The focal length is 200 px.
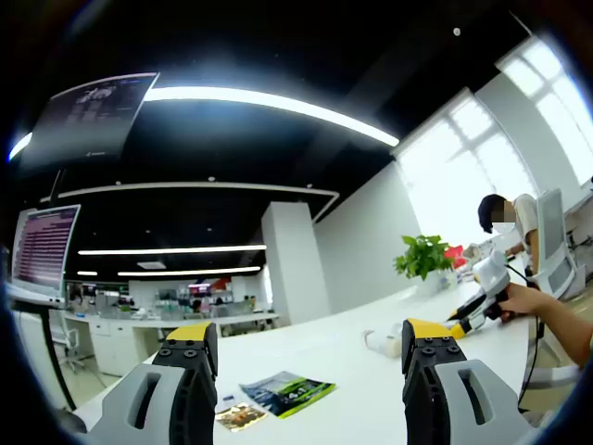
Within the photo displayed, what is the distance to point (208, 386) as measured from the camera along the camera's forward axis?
0.060m

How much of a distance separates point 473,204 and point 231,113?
9.740 feet

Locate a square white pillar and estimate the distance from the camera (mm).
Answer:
[296,259], 3130 mm

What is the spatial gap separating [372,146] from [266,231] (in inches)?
92.78

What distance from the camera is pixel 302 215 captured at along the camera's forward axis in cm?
348.7

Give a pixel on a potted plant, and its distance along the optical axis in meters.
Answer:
(422, 258), 0.927 meters

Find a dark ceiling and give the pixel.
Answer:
(278, 56)

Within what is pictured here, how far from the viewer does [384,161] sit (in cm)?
281.9

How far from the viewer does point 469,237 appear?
1720mm

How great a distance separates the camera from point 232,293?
5.153 m

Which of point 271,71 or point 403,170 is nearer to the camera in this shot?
point 271,71

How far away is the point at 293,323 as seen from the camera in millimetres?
2714

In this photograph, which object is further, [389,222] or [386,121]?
[389,222]

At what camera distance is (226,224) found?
3931 millimetres

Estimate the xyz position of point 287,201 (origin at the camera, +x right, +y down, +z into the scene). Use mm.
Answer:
(-343, -611, 3700)

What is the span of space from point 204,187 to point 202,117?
1244 millimetres

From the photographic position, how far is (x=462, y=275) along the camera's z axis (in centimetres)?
99.6

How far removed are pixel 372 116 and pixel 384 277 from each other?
233.5 cm

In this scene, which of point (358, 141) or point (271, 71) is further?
point (358, 141)

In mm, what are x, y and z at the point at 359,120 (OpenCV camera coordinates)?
(619, -1298, 1915)
